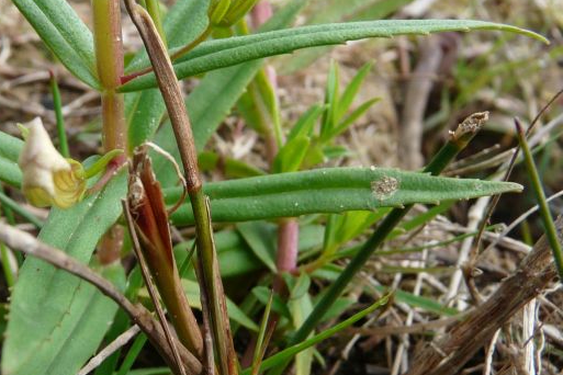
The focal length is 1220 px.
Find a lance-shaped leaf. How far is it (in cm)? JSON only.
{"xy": [304, 38], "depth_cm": 13.9}
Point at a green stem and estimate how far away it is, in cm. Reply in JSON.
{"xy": [378, 240], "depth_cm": 14.4}
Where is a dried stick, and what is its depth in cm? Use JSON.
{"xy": [191, 181], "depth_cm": 13.5}
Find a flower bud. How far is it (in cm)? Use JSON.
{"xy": [48, 170], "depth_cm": 12.7}
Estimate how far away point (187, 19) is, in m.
0.157
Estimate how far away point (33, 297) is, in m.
0.135
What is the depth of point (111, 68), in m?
0.149
